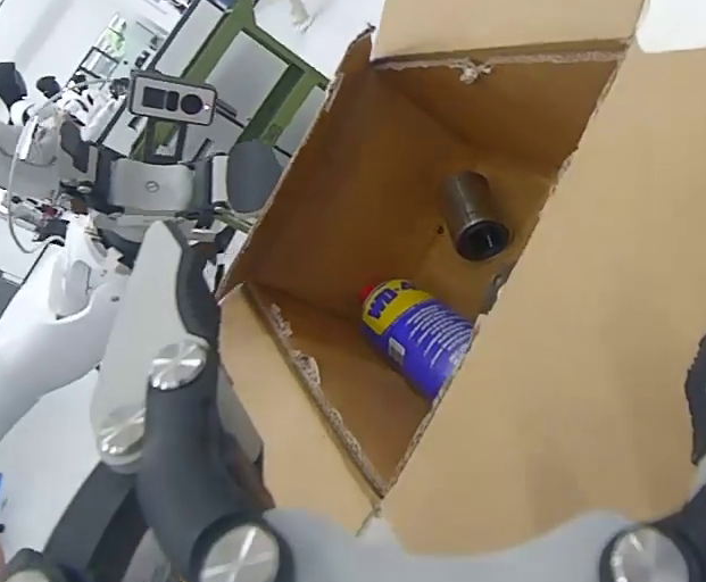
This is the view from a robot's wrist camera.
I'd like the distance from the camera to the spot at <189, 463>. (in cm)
8.0 centimeters or so.
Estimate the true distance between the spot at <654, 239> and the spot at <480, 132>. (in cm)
Somewhere around 33.4 centimeters.
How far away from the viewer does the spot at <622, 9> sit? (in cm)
Around 21.2 centimeters.
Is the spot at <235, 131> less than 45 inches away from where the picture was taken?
no
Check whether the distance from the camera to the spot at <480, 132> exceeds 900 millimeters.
no
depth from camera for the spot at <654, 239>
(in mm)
Approximately 167 millimeters.
